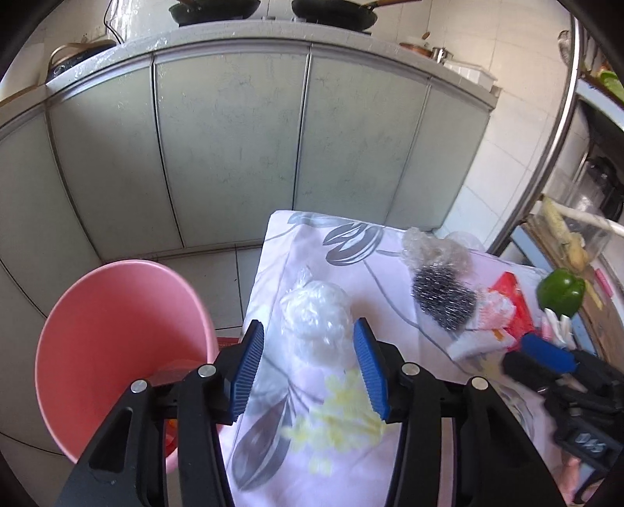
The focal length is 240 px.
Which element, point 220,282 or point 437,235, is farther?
point 437,235

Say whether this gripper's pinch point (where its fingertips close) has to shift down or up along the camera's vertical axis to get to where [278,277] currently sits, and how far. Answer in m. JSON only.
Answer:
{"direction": "up", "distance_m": 0.023}

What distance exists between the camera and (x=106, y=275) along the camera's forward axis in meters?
0.201

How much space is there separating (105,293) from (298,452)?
266 millimetres

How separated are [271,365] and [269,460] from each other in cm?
7.6

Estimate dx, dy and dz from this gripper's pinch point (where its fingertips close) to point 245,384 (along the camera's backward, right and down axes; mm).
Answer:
(49, -25, 11)

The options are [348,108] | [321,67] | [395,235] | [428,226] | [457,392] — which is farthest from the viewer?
[428,226]

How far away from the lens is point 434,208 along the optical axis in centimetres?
98.8

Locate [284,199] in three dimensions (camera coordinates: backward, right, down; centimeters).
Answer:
(-76.8, -8.4, -21.1)

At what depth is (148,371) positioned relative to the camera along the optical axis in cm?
29.8

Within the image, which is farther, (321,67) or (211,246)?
(211,246)

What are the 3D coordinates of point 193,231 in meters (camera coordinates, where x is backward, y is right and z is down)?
(-0.751, -0.402, -0.111)

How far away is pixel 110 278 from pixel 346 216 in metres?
0.804

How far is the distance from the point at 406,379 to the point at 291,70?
0.660 m

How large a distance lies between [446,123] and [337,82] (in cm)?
44.3

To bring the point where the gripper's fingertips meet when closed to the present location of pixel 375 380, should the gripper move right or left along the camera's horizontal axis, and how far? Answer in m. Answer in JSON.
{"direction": "right", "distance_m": 0.024}

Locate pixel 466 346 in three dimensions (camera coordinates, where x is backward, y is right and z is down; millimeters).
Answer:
(-190, 153, 81)

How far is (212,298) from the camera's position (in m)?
0.749

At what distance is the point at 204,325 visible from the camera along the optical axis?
0.179m

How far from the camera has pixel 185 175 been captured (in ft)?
1.952

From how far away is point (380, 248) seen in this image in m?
0.277

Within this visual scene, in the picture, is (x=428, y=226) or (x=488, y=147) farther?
(x=428, y=226)

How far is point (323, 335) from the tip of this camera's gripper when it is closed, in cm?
2.8

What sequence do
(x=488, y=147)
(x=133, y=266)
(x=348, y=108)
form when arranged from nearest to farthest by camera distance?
(x=133, y=266)
(x=348, y=108)
(x=488, y=147)

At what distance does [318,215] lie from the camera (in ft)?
0.938

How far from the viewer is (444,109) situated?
61.1cm

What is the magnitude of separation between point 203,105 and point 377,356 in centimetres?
65.1
